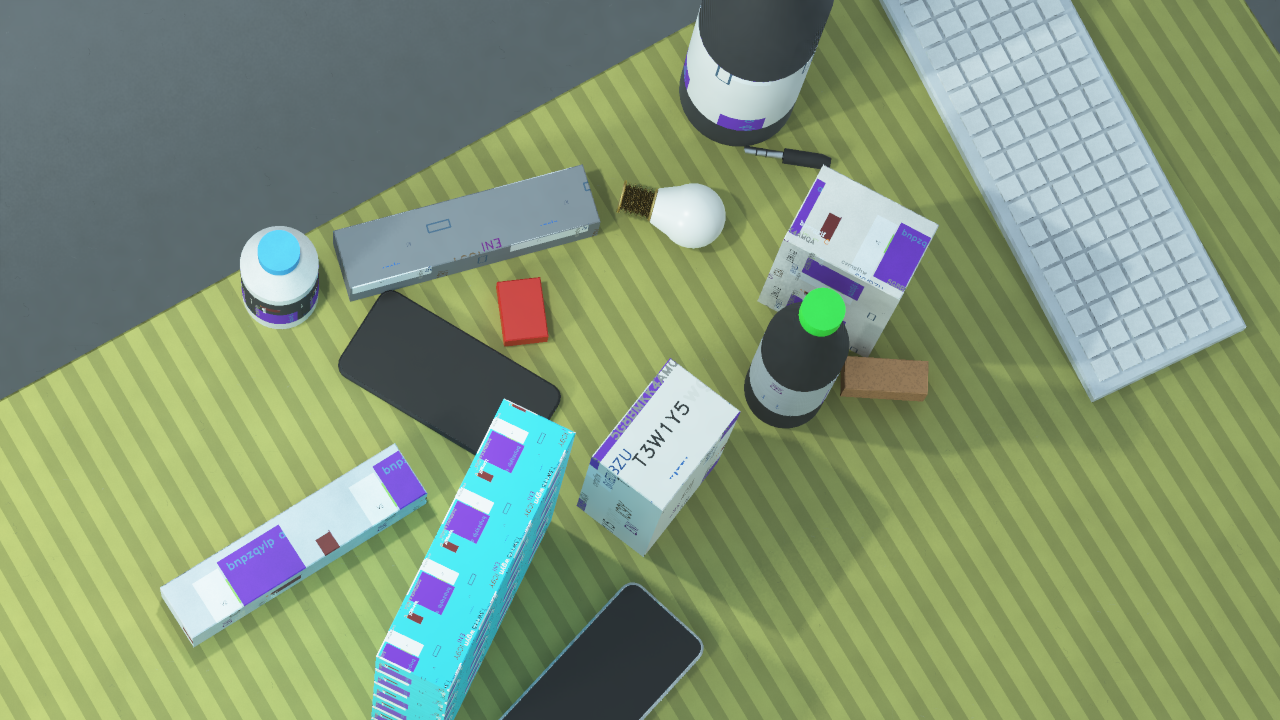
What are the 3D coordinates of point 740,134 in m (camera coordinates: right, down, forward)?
(0.074, -0.167, 2.869)

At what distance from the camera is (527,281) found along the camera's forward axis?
9.326 ft

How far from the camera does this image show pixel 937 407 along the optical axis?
286.2cm

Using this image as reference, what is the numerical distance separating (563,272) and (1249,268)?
20.28 inches

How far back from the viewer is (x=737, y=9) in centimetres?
266.0

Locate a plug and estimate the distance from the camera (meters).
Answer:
(792, 156), 2.888 meters

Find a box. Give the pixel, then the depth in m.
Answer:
[294,545], 2.761 m

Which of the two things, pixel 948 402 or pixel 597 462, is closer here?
pixel 597 462

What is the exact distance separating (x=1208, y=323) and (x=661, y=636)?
1.551 feet

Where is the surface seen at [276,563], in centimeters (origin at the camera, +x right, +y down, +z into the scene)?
(-25.8, 14.5, 275.6)

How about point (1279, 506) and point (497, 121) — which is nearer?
point (1279, 506)

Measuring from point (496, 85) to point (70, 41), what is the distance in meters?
0.398

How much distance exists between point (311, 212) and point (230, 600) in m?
0.891

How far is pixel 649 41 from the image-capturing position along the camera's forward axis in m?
3.651

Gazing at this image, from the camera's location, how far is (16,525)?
2.786 m

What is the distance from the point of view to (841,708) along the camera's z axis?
2802 mm

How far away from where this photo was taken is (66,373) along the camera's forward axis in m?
2.816

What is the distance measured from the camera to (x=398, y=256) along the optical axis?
9.246 ft

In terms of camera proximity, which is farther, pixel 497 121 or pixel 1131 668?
pixel 497 121
